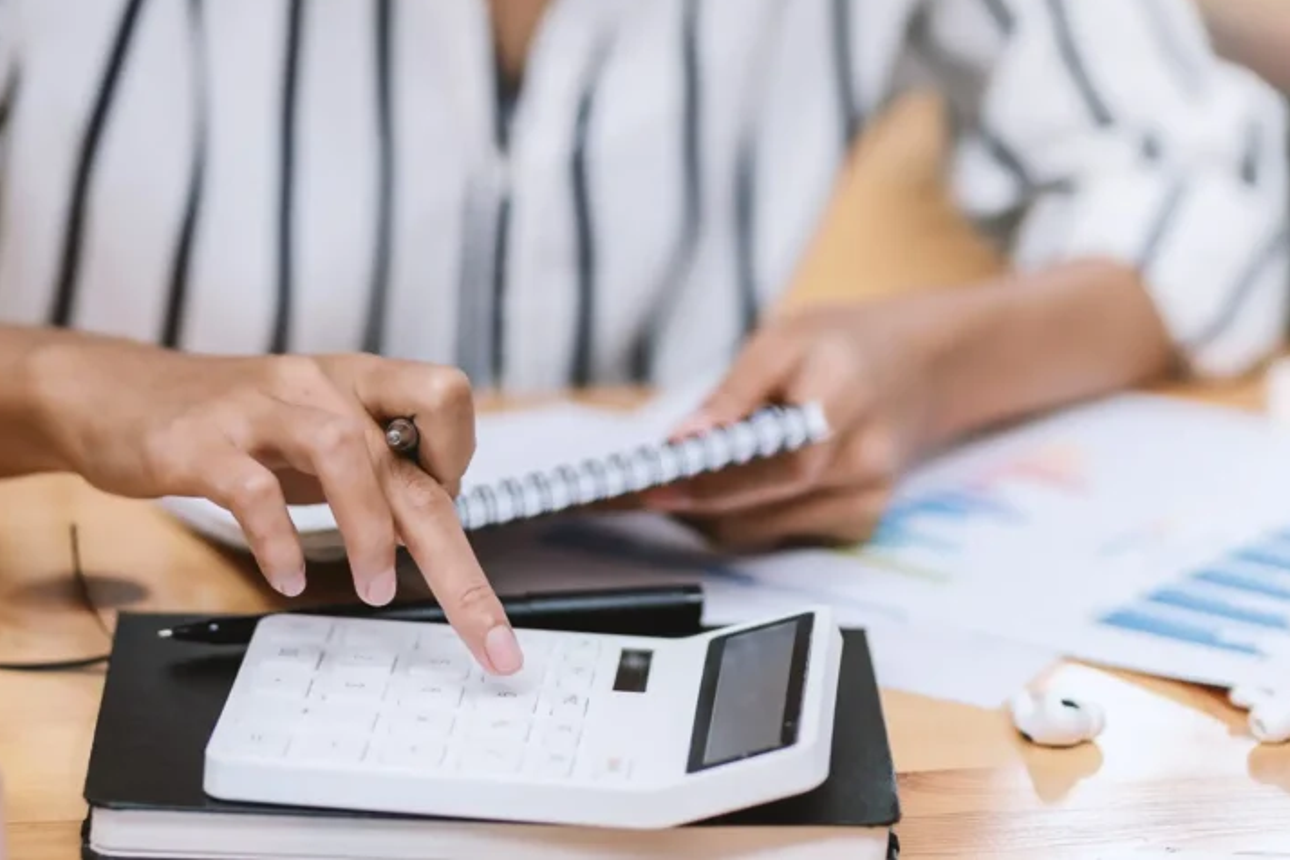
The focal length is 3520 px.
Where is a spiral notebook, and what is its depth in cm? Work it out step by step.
Pixel: (562, 463)
Endpoints: (181, 521), (822, 420)
Size in pixels = √((822 - 181)² + (521 - 420)²) = 649 px
Actual size ≈ 19.7 cm
Depth = focal length × actual size / size in pixels = 3520 × 19.7 / 649 = 106.8 cm
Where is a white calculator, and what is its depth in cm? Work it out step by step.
Pixel: (526, 723)
Endpoints: (215, 730), (831, 718)
Size in pixels = √((831 - 215)² + (730 - 718)²) = 616 px
Actual size ≈ 15.5 cm
Depth = focal length × actual size / size in pixels = 3520 × 15.5 / 616 = 88.6 cm
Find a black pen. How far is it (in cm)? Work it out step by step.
Pixel: (523, 613)
Endpoints: (172, 631), (700, 609)
Size in pixels = √((700 - 172)² + (631 - 609)²) = 528 px
Actual size ≈ 14.7 cm
Depth = focal length × actual size / size in pixels = 3520 × 14.7 / 528 = 98.0 cm
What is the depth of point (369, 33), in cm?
128.7
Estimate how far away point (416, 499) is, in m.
0.95
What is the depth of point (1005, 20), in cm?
141.2
